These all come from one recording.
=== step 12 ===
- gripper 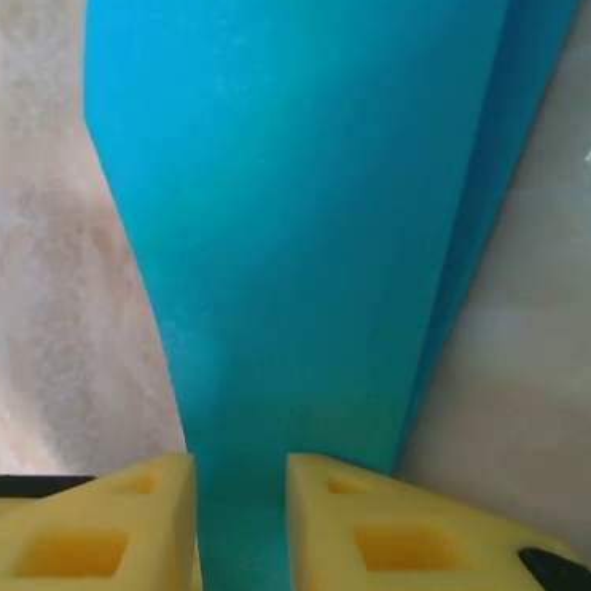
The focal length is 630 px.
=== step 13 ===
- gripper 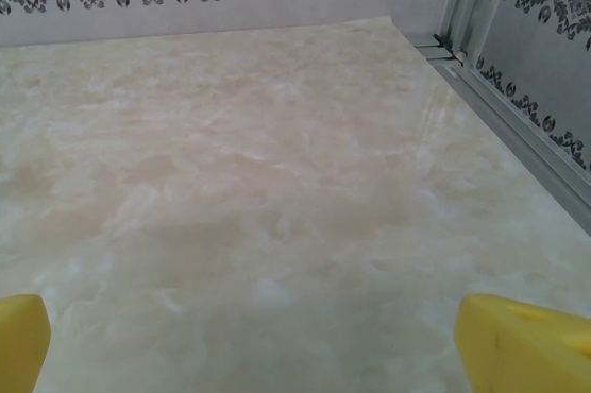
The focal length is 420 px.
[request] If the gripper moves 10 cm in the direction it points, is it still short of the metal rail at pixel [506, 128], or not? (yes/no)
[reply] yes
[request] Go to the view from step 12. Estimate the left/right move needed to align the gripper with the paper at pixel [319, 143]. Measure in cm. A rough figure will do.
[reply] 1 cm to the right
